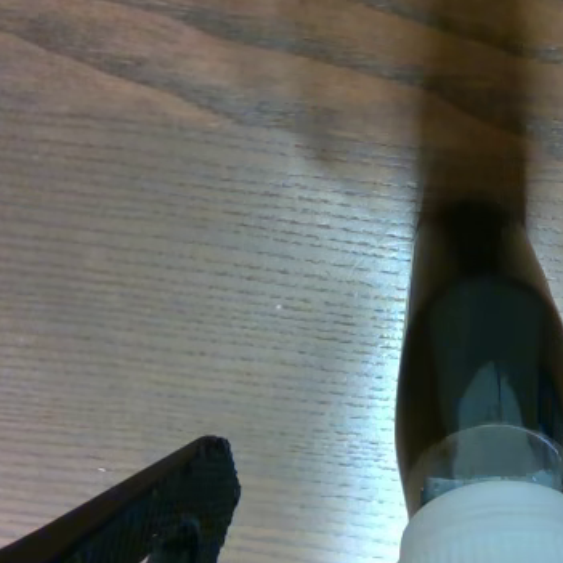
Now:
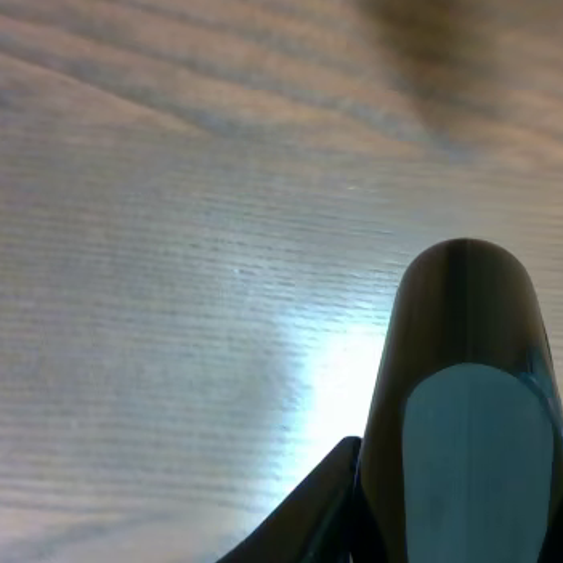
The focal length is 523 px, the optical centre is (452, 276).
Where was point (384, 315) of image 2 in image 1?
hidden
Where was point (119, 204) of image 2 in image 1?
[121, 221]
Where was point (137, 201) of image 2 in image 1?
[143, 216]
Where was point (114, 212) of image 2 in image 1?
[116, 231]
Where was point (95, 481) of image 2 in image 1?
hidden
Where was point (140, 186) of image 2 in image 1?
[145, 197]
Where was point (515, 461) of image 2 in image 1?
moved
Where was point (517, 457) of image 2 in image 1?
moved
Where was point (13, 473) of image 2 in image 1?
[42, 517]
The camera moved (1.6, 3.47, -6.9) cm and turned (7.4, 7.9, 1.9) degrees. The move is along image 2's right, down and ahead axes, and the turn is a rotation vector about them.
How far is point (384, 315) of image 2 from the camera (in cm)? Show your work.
Same point in image 1: hidden, so can't triangulate
Depth ≈ 23.7 cm
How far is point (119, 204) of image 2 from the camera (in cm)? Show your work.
Same point in image 1: (121, 221)
Lens distortion: small
With the camera's turn undone = (121, 221) rotated by (-7.4, -7.9, -1.9) degrees = (11, 300)
Shift in x = 11 - 119 = -108 px
Pixels from centre = 11 - 452 = -441 px
Depth = (focal length * move right - pixels from centre * move ahead) / shift = (523 * 1.6 - (-441) * (-6.9)) / (-108) = (836.8 - 3042.9) / (-108) = -2206.1 / (-108) = 20.4 cm
